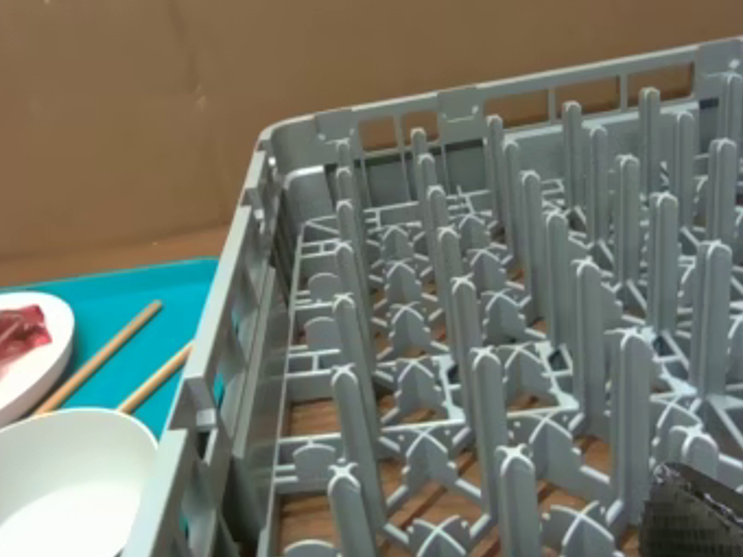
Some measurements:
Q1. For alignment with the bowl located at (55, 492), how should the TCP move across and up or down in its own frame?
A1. 12.4 centimetres left, 19.2 centimetres down.

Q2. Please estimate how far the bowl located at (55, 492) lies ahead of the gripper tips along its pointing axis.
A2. 19.7 centimetres.

